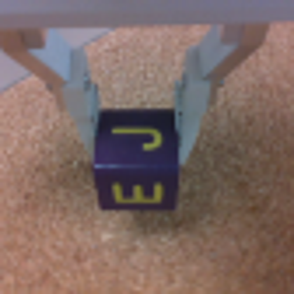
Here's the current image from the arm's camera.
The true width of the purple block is 3.4 cm.
